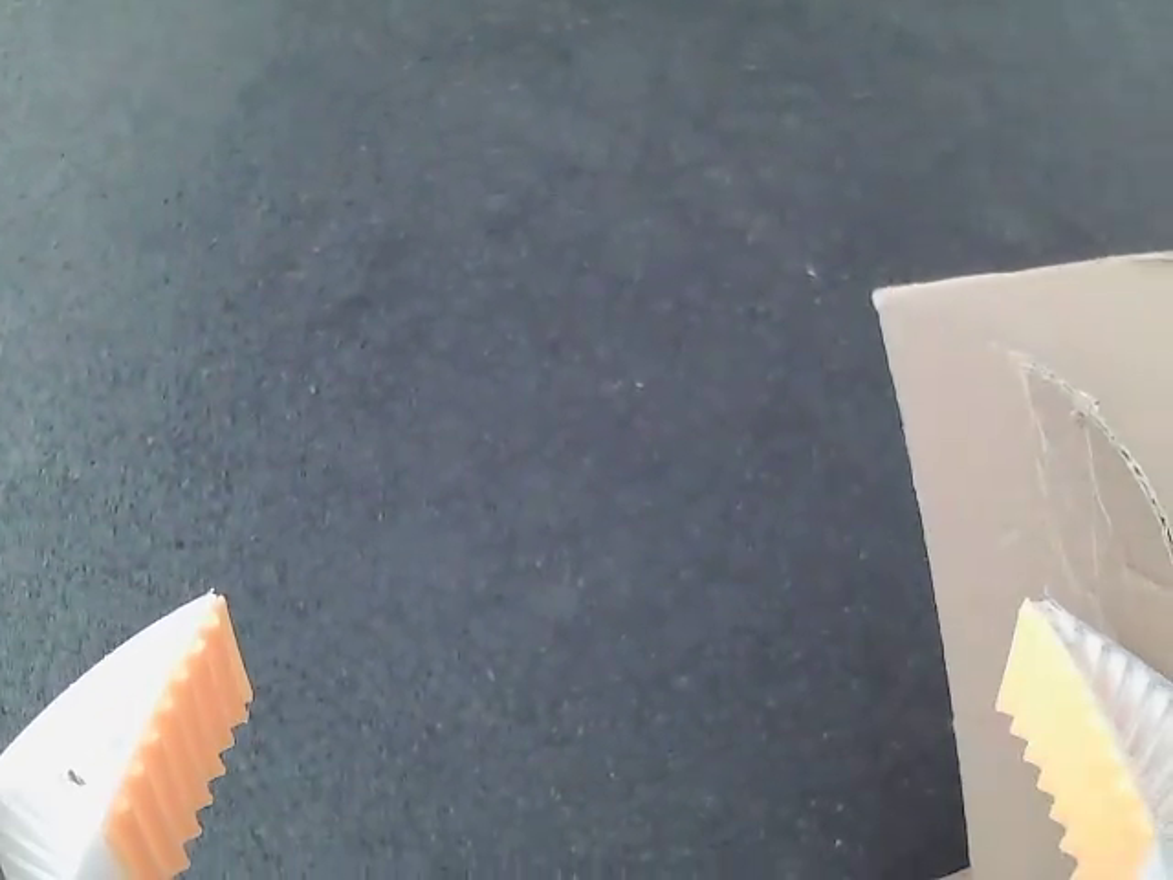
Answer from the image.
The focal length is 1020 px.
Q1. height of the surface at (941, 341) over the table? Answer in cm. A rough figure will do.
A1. 12 centimeters

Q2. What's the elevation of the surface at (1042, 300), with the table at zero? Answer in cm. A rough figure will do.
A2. 13 centimeters

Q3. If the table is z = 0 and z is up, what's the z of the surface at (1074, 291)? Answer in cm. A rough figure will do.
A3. 13 centimeters

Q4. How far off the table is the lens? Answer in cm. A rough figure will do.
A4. 28 centimeters

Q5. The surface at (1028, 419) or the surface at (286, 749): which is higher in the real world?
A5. the surface at (1028, 419)

